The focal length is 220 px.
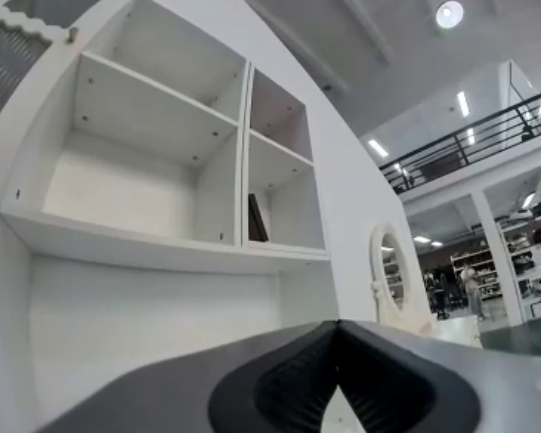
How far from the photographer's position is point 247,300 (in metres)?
0.69

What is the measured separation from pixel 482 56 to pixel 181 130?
6.05 meters

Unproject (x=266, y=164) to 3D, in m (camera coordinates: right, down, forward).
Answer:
(-0.015, -0.163, 0.707)

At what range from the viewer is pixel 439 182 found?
3199mm

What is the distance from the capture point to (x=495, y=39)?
2.34 metres

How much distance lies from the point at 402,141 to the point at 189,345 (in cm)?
607.4

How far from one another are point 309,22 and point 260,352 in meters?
5.38

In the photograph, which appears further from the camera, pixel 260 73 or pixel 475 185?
pixel 475 185

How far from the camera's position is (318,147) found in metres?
1.29

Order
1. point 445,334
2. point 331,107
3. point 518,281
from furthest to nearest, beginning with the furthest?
point 518,281 > point 331,107 > point 445,334

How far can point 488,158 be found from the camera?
2.55 meters

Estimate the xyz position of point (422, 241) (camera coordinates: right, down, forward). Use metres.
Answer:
(4.212, 0.755, 5.305)

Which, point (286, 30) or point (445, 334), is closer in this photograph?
point (445, 334)

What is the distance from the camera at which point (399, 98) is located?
4.27 metres

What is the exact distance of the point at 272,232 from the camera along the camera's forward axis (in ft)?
2.69

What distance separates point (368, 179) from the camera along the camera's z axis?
1.70 metres

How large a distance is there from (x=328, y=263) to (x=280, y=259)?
17.3 cm

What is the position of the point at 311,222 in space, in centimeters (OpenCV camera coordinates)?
(12.3, 1.8, 68.0)

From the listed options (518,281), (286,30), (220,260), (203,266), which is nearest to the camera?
(220,260)

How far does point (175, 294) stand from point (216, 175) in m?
0.32

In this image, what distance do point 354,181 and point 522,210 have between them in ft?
11.59

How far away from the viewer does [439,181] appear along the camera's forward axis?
320.5 centimetres

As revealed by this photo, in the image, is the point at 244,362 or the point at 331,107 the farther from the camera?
the point at 331,107
